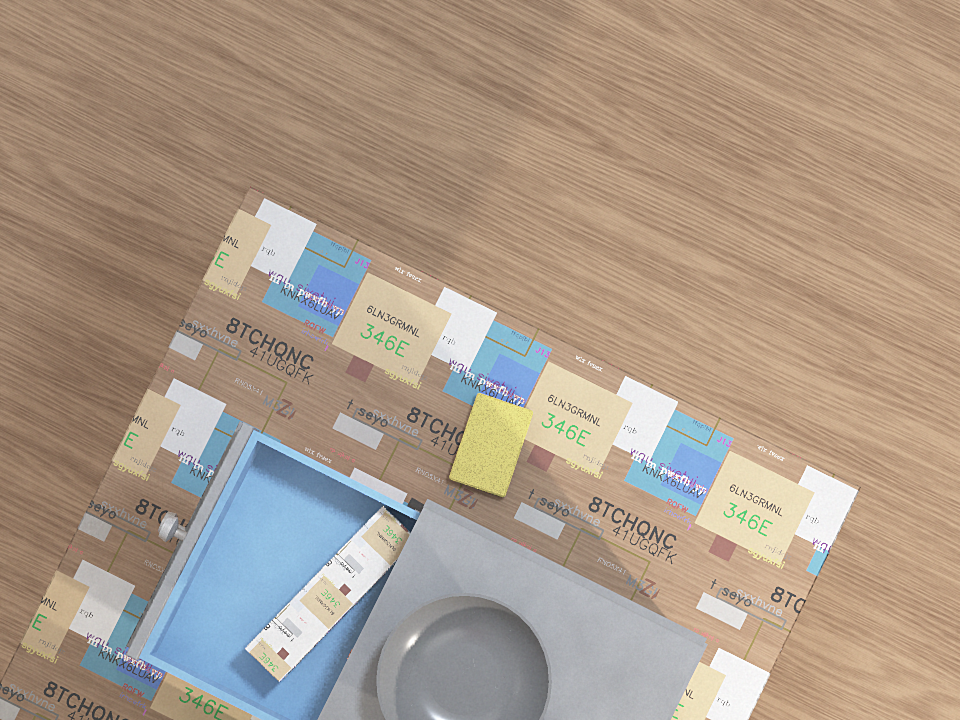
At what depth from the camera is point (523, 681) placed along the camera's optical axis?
2.821 meters

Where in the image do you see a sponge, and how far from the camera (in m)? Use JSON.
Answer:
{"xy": [491, 445], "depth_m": 3.303}

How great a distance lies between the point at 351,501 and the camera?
115.61 inches

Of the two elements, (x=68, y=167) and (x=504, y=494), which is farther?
(x=68, y=167)

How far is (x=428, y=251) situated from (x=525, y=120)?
0.233m

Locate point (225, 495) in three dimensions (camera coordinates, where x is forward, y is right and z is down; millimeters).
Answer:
(2872, -257, 137)

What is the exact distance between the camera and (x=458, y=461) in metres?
3.301

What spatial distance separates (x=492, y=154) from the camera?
159.53 inches

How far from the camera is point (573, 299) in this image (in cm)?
403.8

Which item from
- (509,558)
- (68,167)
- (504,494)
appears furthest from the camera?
(68,167)

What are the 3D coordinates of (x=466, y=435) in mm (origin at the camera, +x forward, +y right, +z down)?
(3304, -16, 88)

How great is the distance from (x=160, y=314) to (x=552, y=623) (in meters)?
1.349

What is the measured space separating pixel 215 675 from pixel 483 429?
52.9 cm

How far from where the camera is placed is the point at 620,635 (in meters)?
2.837

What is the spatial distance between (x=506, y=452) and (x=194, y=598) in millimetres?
513

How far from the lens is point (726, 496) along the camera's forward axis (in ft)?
10.905

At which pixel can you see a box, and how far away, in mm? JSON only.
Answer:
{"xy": [330, 594], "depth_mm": 2891}

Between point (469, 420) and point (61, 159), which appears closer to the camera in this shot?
point (469, 420)

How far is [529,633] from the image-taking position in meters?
2.801
